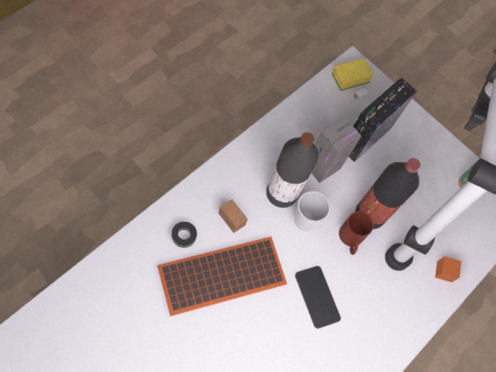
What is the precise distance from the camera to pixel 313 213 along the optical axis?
1.626m

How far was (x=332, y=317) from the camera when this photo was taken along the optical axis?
1.522 meters

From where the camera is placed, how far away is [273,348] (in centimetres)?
147.9

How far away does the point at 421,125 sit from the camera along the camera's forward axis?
71.06 inches

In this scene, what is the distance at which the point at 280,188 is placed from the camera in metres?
1.537

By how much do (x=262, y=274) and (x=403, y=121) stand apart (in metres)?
0.649

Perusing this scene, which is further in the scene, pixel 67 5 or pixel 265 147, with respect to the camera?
pixel 67 5

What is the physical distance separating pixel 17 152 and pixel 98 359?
3.698 ft

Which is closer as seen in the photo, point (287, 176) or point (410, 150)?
point (287, 176)

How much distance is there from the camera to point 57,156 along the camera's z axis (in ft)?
7.498

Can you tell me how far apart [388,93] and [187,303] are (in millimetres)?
740

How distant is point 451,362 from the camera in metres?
2.168

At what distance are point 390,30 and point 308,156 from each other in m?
1.573

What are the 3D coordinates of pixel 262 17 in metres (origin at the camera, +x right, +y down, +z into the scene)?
(0.063, -0.740, 2.684)

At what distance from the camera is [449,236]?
1.667m

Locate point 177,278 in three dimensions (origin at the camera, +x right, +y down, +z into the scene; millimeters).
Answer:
(-174, 228, 1503)

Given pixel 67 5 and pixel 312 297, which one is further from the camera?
pixel 67 5
